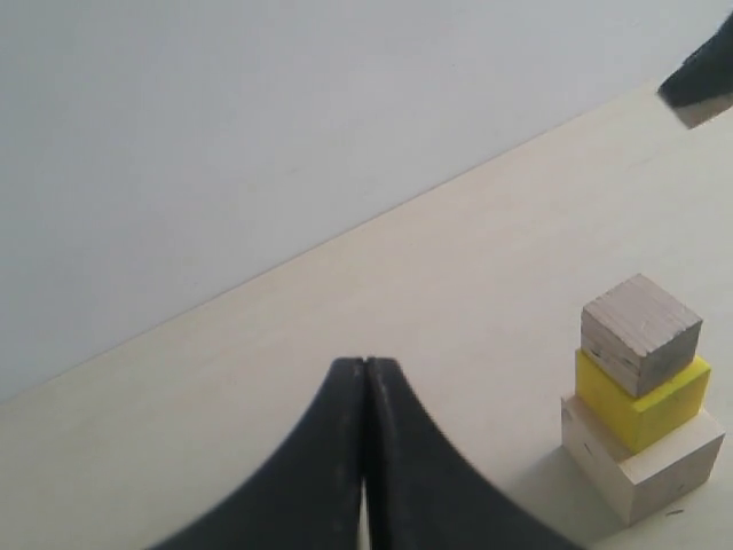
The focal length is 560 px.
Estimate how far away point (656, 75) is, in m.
0.852
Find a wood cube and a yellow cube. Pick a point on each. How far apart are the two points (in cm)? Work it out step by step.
Wood cube: at (639, 335), depth ≈ 34.8 cm
Yellow cube: at (639, 421), depth ≈ 37.4 cm
Gap in the image plane ≈ 6.1 cm
Depth gap = 37.4 − 34.8 = 2.6 cm
Total distance = √(gap in the image plane² + depth gap²) = √(6.1² + 2.6²) = 6.6 cm
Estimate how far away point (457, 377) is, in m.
0.574
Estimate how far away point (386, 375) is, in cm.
10.6
